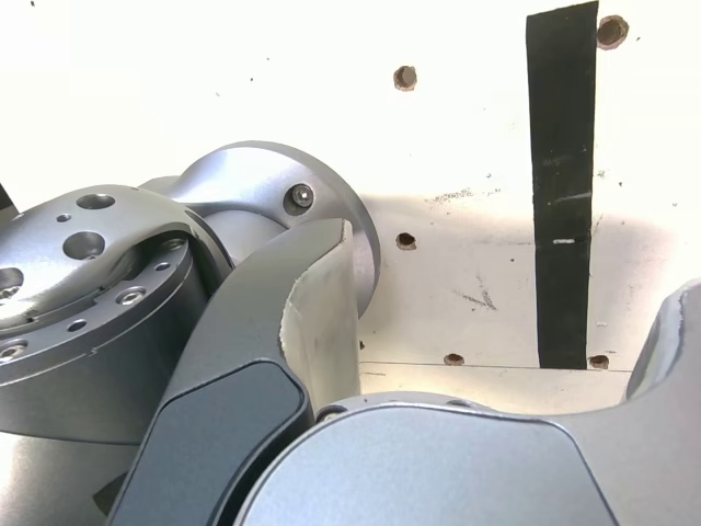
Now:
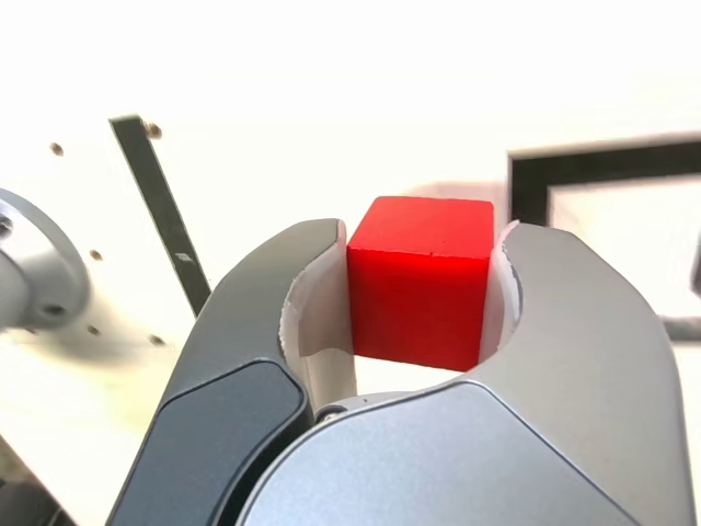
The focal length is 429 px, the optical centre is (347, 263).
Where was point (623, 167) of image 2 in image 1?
out of view
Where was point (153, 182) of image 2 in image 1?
[564, 122]
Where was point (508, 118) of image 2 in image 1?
out of view
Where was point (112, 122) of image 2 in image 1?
[532, 18]
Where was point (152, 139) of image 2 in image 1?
[599, 46]
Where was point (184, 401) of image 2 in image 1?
on the gripper
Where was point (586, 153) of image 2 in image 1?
out of view
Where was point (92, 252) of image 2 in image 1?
[402, 236]
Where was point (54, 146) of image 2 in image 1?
[402, 73]
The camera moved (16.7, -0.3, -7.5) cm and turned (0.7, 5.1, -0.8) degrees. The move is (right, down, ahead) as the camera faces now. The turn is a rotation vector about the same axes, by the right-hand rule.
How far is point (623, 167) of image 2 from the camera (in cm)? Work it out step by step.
Same point in image 1: out of view, so can't triangulate
Depth by eye ≈ 17.6 cm
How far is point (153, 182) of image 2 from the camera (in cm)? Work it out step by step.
Same point in image 1: (564, 122)
Lens distortion: small
Without the rotation = (564, 122) rotated by (-0.7, -5.1, 0.8) degrees = (519, 136)
Parallax in x = 519 − 153 = 366 px
Pixels from centre = 519 − 347 = 172 px
Depth = (focal length × move right − pixels from centre × move ahead) ÷ parallax = (429 × 16.7 − 172 × (-7.5)) ÷ 366 = (7164.3 − (-1290)) ÷ 366 = 8454.3 ÷ 366 = 23.1 cm
